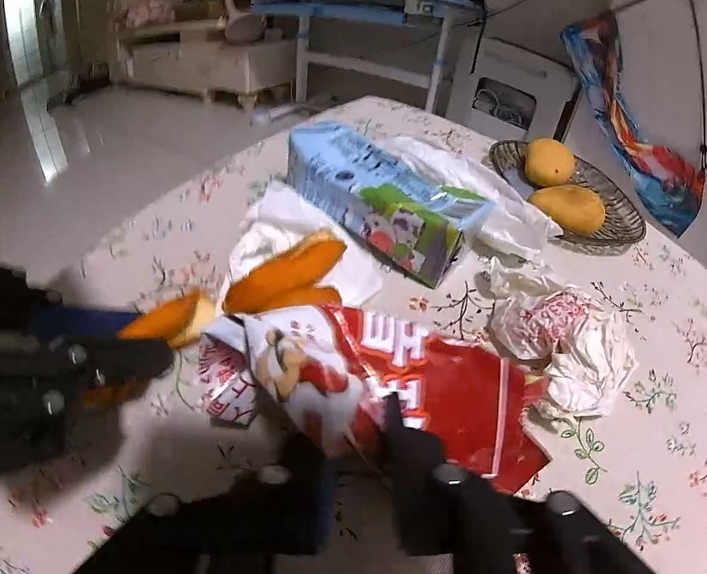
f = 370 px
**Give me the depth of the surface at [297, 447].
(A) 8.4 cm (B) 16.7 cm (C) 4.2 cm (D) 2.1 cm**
A

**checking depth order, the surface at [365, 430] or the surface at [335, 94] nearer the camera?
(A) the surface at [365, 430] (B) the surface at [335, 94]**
A

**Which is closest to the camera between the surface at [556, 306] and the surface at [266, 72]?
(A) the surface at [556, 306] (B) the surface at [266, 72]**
A

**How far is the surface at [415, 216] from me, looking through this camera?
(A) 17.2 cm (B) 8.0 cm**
A

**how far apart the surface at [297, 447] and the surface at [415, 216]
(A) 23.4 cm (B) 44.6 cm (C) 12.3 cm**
C

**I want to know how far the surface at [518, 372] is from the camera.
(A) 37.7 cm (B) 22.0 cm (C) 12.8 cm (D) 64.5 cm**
C

